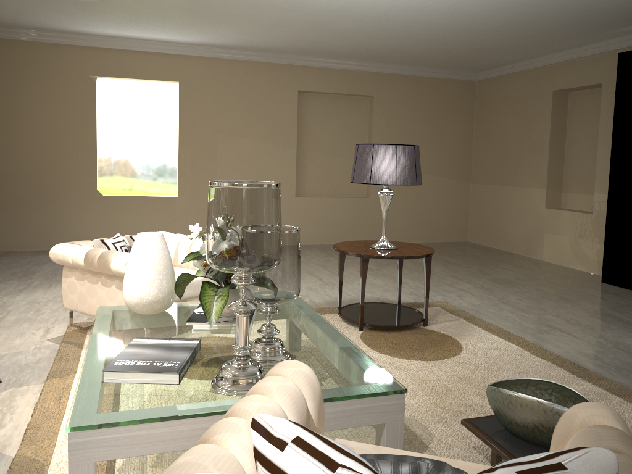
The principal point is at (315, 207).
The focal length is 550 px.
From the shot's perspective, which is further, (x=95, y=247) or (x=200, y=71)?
(x=200, y=71)

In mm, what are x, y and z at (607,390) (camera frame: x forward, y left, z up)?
(2636, -1407, -881)

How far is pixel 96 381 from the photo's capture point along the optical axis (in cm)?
683

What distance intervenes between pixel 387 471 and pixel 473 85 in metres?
7.23

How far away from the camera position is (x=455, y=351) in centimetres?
312

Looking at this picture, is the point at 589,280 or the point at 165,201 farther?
the point at 165,201

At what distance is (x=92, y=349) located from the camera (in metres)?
6.85

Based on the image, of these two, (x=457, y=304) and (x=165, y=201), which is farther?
(x=165, y=201)

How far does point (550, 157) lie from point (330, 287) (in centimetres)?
327

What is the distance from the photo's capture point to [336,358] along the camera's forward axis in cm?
549

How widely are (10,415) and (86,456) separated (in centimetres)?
92

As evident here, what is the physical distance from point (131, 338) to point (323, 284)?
337 centimetres

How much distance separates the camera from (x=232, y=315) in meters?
2.47

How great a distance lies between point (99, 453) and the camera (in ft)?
5.10

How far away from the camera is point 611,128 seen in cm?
543

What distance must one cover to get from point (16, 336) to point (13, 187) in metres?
3.28

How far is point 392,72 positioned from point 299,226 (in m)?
2.34

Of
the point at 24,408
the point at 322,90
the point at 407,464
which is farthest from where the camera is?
the point at 322,90

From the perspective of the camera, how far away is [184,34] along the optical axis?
580cm

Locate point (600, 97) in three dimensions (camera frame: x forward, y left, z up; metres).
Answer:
(5.84, -3.04, 1.17)

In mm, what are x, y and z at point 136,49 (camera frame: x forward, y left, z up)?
(6152, 2018, 1779)

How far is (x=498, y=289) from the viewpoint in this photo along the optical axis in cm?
477

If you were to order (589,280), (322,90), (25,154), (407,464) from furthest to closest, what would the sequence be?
(322,90)
(25,154)
(589,280)
(407,464)
